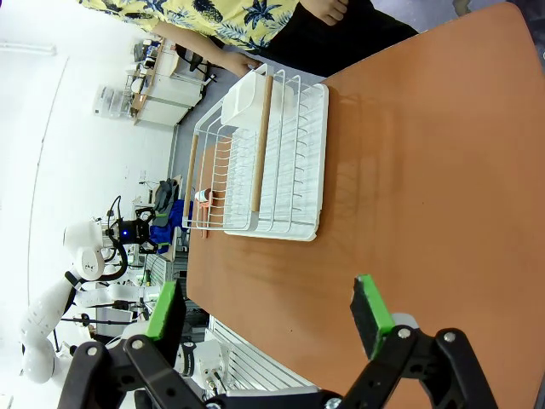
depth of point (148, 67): 3.7 meters
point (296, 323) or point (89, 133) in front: point (296, 323)
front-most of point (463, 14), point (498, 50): point (498, 50)
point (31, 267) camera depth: 3.2 meters
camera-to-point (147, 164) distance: 4.3 meters
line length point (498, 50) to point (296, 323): 0.6 meters
